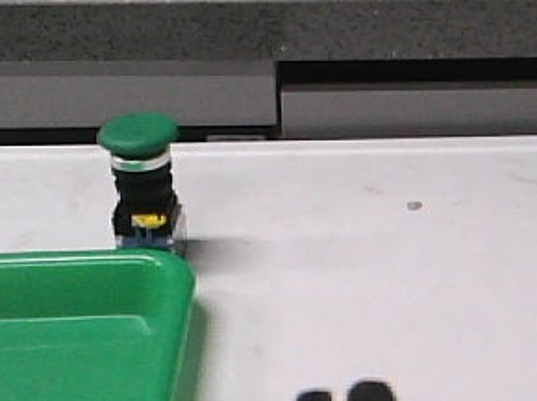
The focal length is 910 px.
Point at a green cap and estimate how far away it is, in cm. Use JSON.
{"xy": [139, 135], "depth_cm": 43.1}
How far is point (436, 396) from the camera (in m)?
0.379
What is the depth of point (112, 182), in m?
0.554
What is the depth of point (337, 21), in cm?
55.7
